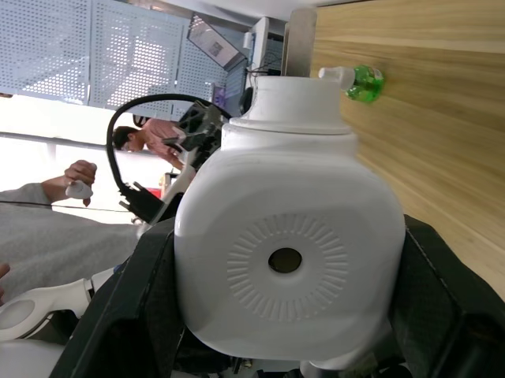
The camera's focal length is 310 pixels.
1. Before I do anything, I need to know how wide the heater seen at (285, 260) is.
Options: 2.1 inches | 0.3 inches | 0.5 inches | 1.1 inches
2.1 inches
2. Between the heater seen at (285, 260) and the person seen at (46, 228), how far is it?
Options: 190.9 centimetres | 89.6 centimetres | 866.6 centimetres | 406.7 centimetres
89.6 centimetres
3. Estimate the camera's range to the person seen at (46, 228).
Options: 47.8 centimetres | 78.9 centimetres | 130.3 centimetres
78.9 centimetres
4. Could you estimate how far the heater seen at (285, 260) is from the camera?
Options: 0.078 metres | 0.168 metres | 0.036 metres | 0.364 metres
0.078 metres
